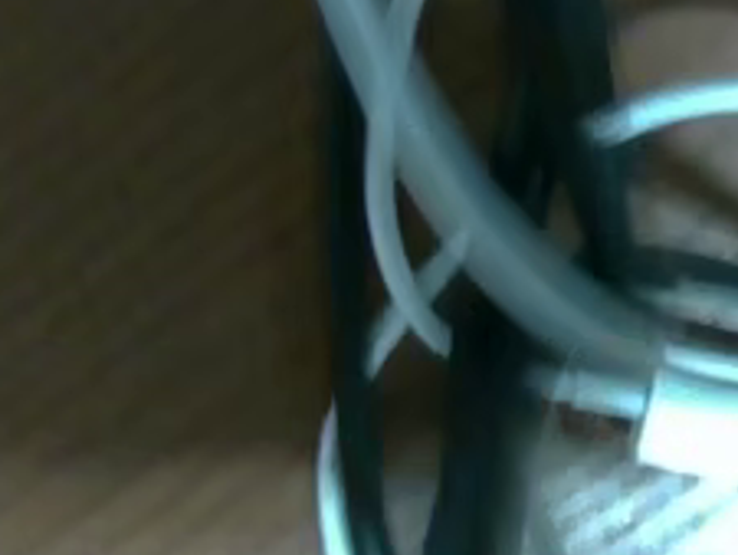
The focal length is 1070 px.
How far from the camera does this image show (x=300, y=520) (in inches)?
5.03

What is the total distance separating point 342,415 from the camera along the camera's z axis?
0.12 meters

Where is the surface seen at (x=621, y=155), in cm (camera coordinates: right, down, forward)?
(2.7, -1.3, 11.3)

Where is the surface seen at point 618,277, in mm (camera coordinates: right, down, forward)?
(27, 0, 114)

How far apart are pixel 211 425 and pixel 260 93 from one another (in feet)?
0.12

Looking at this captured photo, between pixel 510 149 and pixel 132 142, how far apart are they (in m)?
0.04

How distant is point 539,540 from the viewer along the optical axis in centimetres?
12.3

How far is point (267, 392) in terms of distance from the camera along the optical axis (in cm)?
12.5

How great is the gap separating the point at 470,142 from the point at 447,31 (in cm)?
1.2

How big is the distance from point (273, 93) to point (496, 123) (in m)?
0.02

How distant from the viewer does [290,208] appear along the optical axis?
120 mm

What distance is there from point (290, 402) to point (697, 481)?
48 millimetres

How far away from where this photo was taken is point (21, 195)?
0.405 ft

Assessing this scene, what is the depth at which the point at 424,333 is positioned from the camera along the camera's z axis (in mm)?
118

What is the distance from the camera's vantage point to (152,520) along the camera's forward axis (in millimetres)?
130

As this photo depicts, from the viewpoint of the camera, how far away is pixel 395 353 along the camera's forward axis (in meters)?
0.12

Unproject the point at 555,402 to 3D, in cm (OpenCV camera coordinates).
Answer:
(2.1, 1.4, 11.9)
